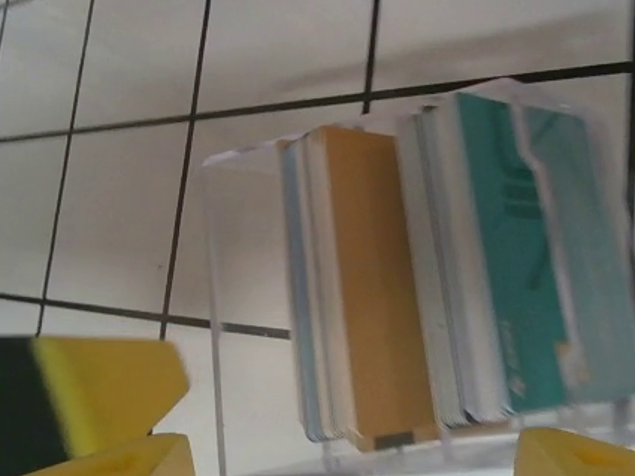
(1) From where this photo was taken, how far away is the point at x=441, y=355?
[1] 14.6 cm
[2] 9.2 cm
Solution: 1
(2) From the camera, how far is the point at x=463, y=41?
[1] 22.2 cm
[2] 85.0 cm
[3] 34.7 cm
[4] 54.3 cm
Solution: 1
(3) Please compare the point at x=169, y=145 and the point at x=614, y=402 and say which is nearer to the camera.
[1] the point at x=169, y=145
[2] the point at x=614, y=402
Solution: 2
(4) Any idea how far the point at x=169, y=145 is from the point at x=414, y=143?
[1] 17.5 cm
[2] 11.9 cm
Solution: 1
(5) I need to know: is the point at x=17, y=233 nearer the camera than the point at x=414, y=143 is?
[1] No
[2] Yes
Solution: 1
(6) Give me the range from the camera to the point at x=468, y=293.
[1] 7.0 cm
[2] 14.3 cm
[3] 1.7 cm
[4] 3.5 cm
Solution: 2
